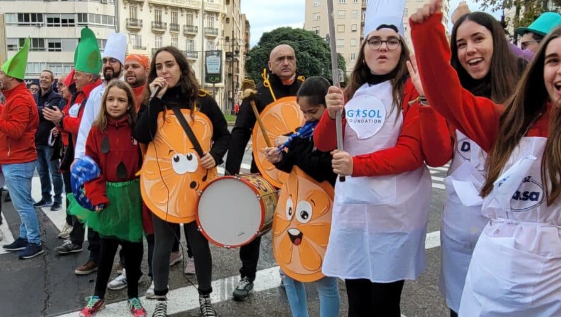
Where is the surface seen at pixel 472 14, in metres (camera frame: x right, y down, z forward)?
(0.97, -0.74, 3.06)

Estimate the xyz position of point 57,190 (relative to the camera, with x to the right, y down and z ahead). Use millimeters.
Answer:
(-3586, 510, 8250)

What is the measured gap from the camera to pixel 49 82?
7796 mm

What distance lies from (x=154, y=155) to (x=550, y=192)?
280 centimetres

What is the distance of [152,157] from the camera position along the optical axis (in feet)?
13.4

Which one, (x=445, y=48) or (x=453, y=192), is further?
(x=453, y=192)

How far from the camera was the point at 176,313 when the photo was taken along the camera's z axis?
4353mm

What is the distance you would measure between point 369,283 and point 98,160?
7.69 feet

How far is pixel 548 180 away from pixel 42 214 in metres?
7.28

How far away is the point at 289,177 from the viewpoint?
3659 millimetres

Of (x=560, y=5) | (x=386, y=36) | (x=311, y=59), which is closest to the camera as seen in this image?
(x=386, y=36)

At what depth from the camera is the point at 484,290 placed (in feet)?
6.96

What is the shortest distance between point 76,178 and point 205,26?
75173 millimetres

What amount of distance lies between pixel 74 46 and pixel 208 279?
61758mm

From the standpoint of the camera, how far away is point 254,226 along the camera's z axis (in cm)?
369

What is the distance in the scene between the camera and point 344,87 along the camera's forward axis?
11.7ft

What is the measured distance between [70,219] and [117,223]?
124 inches

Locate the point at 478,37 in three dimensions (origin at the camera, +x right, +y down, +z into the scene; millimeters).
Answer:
(980, -605, 2983)

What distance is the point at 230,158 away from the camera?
449 cm

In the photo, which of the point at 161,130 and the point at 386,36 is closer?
the point at 386,36

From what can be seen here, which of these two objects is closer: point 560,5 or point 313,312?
point 313,312

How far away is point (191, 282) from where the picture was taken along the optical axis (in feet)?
16.8

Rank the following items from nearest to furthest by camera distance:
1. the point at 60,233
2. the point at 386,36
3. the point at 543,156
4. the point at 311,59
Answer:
1. the point at 543,156
2. the point at 386,36
3. the point at 60,233
4. the point at 311,59
